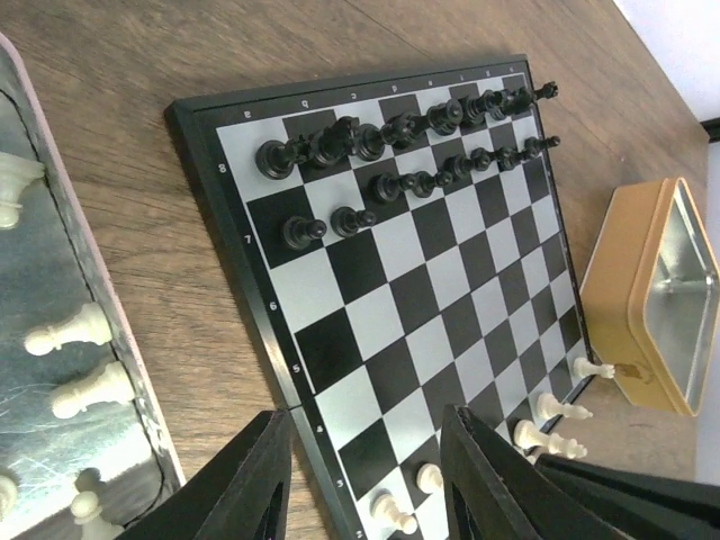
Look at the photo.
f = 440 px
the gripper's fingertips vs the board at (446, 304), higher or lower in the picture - Lower
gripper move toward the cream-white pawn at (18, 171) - Left by 0.116 meters, up by 0.041 meters, forward by 0.074 meters
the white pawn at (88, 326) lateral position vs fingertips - Left by 0.098 meters
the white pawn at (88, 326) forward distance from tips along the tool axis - 0.059 meters
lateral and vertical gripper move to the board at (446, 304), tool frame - Right by 0.049 meters, down by 0.059 meters
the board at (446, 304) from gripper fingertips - 0.183 meters
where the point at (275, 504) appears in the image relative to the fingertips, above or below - Below
